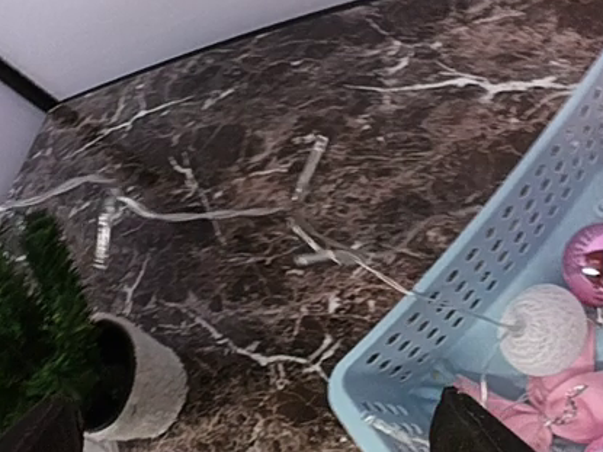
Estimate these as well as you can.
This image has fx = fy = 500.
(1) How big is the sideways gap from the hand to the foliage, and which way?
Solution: Left: 12.8 cm.
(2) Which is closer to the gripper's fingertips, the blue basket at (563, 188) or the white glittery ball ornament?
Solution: The white glittery ball ornament.
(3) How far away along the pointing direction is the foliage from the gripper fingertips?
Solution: 12.8 cm.
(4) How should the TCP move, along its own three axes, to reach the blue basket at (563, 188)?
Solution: Right: 18.2 cm, down: 3.1 cm, forward: 16.7 cm.
